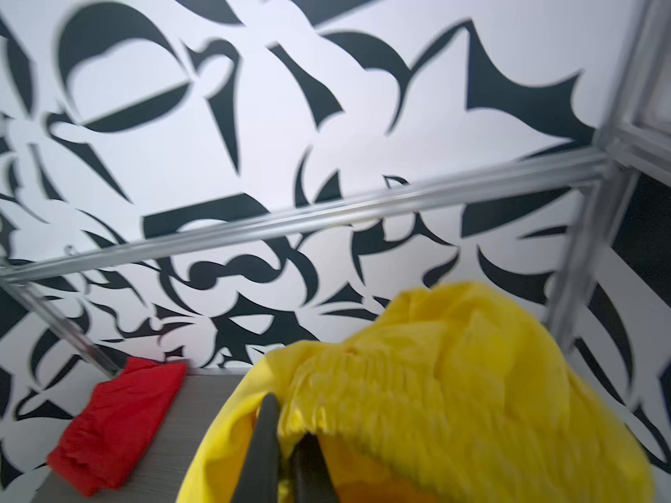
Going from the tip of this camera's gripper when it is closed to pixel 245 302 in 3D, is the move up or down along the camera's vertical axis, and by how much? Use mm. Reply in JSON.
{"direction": "down", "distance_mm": 56}

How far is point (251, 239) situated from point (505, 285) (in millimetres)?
447

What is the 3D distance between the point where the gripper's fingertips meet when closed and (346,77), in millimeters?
359

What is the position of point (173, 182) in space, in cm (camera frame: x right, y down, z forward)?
(-27.6, -11.0, 44.5)

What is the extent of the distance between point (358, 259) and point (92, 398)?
82.3 cm

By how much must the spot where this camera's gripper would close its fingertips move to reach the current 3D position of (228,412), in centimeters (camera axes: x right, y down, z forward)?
(-2.3, 0.1, 0.1)

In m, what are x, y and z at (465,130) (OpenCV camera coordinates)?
(0.159, -0.142, 0.382)

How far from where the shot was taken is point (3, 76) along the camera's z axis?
1.166ft

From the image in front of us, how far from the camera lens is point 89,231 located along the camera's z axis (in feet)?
1.723

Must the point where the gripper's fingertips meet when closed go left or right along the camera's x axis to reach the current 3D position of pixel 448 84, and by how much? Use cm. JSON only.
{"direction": "right", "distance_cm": 14.2}

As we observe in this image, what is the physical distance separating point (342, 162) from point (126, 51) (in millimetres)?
315

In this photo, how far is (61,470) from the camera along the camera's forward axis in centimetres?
58.1

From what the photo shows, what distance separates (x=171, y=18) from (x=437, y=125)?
13.62 inches

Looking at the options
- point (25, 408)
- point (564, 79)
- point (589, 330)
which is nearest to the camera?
point (564, 79)

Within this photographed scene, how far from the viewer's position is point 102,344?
31.03 inches

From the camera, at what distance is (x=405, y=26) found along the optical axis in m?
0.320

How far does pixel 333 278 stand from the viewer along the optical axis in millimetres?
549

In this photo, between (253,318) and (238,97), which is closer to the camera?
(238,97)

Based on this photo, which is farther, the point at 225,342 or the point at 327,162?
the point at 225,342

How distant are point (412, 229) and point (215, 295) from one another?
17.27 inches

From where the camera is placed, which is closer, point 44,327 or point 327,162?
point 327,162

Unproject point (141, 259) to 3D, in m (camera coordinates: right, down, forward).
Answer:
(-0.408, 0.016, 0.540)

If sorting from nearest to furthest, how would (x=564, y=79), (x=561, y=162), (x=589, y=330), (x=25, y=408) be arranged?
(x=564, y=79) < (x=561, y=162) < (x=589, y=330) < (x=25, y=408)

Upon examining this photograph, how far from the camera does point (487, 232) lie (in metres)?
0.468

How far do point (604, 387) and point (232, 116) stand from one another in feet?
2.192

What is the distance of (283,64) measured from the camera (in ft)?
1.119

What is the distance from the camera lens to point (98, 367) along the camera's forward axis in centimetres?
81.1
